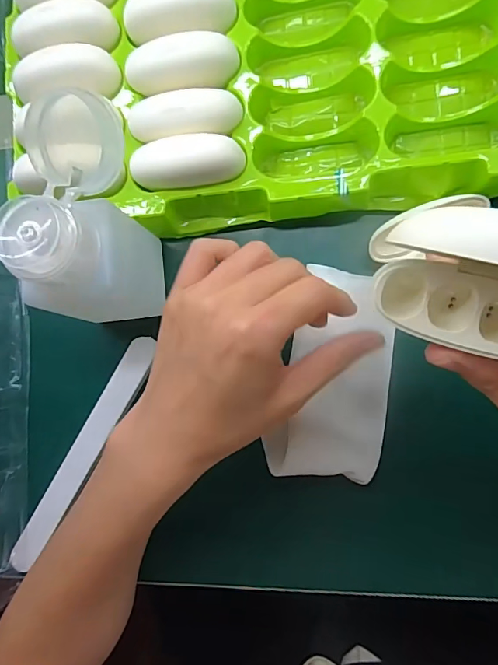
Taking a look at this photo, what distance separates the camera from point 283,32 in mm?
289

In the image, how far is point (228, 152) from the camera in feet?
0.819

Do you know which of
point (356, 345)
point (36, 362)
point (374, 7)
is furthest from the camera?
point (36, 362)

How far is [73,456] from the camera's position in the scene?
0.288 m

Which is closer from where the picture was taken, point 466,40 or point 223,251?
point 223,251

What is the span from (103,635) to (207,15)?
374mm

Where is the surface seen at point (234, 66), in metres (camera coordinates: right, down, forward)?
(-0.009, -0.159, 0.263)

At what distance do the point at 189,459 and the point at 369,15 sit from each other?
262mm

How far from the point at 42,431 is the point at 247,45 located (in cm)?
28.1

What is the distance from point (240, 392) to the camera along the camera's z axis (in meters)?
0.183

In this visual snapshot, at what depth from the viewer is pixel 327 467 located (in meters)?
0.248

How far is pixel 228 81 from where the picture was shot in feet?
0.870

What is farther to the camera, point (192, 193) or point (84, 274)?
point (192, 193)

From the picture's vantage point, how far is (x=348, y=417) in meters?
0.255

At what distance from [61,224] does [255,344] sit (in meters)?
0.101

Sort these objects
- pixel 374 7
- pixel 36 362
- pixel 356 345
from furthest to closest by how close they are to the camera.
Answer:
1. pixel 36 362
2. pixel 374 7
3. pixel 356 345

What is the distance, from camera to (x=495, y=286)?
0.462ft

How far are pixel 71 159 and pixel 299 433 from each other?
0.595ft

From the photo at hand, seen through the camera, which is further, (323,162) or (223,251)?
(323,162)

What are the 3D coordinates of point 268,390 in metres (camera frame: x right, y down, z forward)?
(0.008, 0.025, 0.187)

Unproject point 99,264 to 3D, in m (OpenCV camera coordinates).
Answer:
(-0.071, -0.032, 0.208)

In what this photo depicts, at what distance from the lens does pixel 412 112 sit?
0.271 metres

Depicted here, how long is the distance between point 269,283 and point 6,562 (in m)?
0.248
